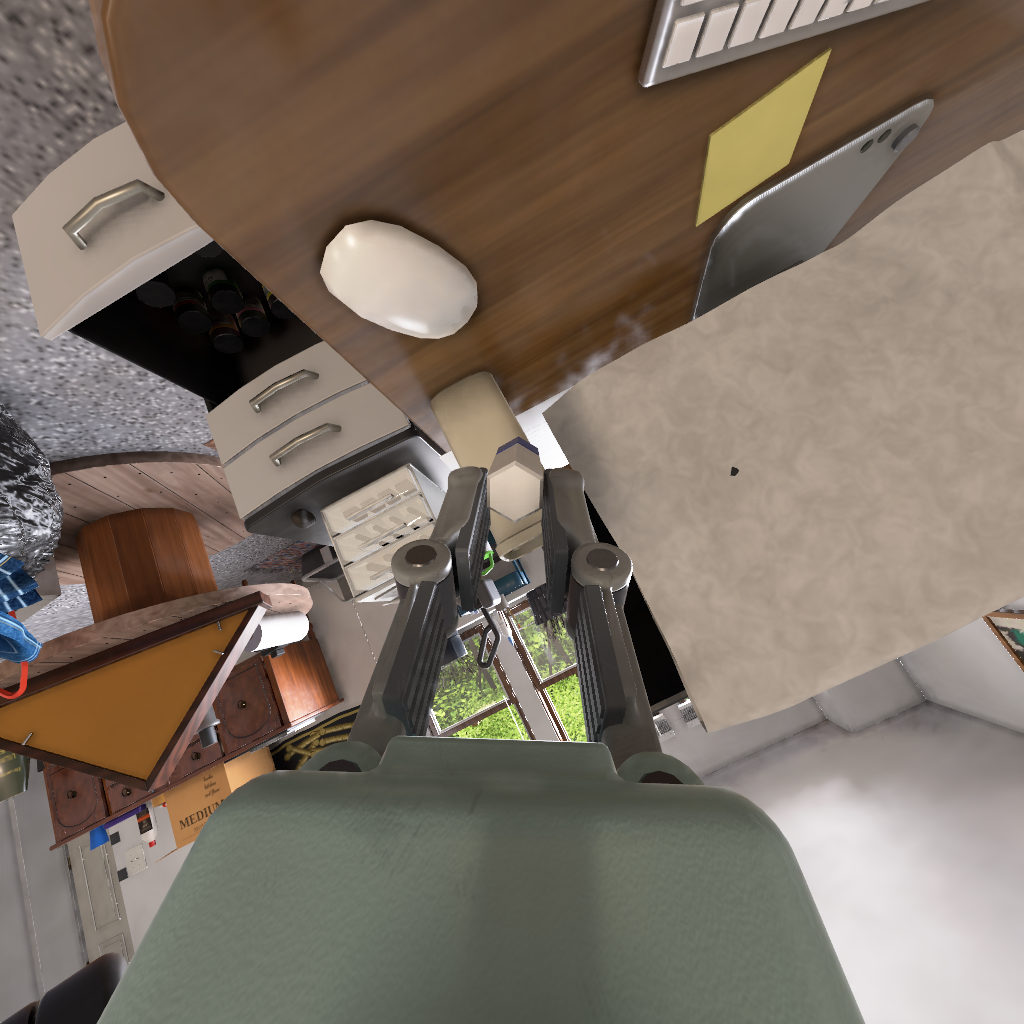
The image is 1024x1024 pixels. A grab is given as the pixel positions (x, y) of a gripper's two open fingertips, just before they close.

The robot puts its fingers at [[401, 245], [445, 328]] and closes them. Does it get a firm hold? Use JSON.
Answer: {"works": false, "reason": "finger_hits_object"}

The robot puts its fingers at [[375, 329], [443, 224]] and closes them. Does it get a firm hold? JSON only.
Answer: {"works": true}

